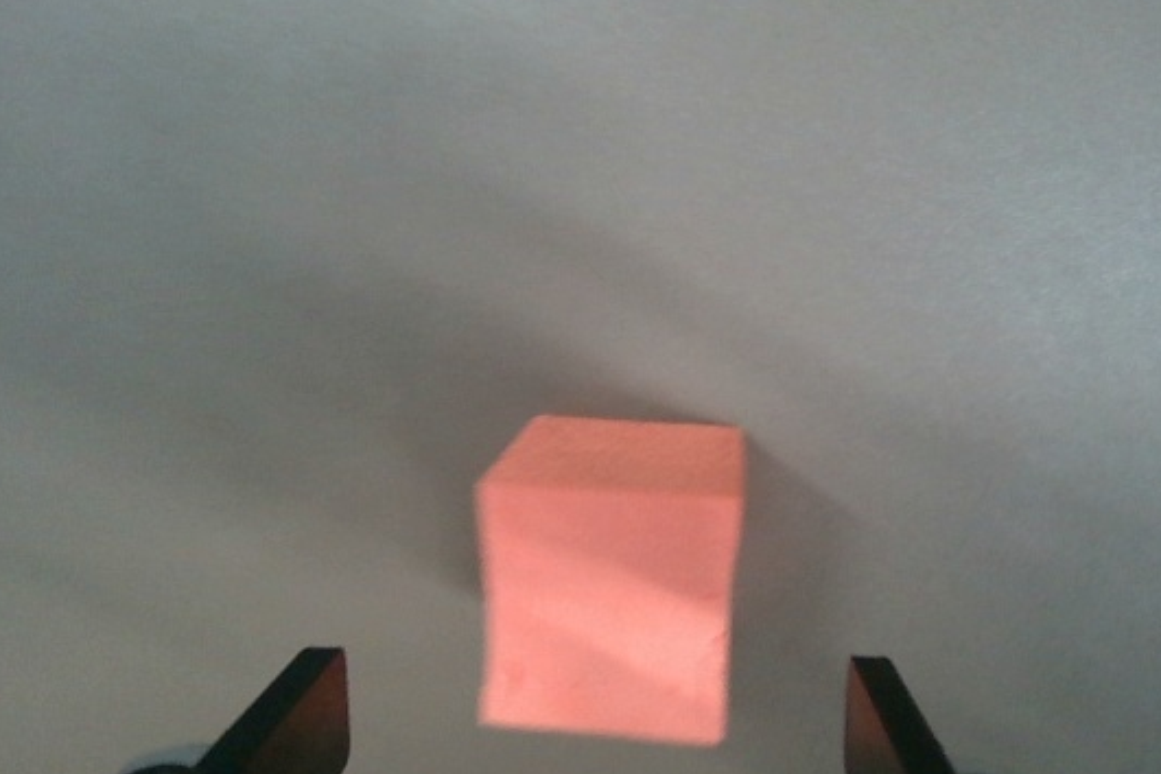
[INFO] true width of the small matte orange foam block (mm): 57
